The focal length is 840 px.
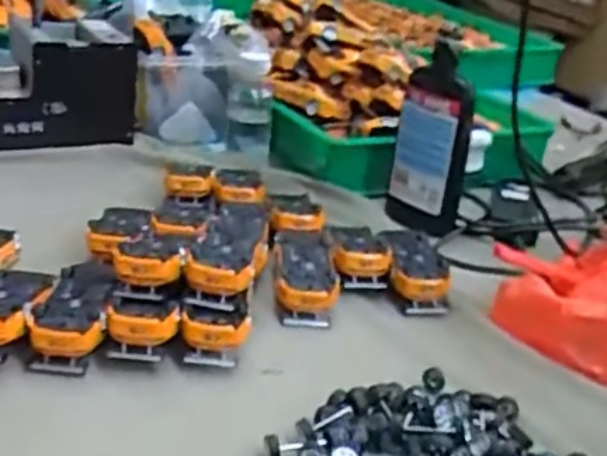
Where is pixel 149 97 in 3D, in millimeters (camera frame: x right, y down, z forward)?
(-194, -164, 1061)

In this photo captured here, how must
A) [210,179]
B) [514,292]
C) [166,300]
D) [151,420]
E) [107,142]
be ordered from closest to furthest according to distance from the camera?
1. [151,420]
2. [166,300]
3. [514,292]
4. [210,179]
5. [107,142]

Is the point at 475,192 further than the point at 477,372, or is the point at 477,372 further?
the point at 475,192

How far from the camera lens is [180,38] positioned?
112.1 centimetres

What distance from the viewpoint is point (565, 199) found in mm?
1040

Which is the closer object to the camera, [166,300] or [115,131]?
[166,300]

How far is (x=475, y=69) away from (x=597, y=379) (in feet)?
3.10

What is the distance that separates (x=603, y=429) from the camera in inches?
26.28

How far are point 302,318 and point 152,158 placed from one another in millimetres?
373

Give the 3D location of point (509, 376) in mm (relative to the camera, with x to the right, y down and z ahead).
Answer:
(173, 125, 703)

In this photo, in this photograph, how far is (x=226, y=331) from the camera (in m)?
0.64

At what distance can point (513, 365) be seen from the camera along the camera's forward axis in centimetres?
71.3

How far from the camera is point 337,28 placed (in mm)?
1076

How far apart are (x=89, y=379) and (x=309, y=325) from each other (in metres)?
0.20

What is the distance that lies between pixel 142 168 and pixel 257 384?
0.42 m

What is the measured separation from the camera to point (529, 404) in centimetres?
67.2

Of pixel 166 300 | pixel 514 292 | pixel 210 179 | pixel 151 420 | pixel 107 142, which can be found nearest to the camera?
pixel 151 420

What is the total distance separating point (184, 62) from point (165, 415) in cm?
56.0

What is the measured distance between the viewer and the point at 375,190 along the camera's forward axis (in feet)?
3.31

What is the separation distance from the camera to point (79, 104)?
104.0cm

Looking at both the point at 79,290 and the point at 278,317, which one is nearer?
the point at 79,290

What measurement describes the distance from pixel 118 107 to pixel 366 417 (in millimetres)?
612

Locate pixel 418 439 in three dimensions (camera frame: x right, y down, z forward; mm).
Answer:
(79, 145, 574)
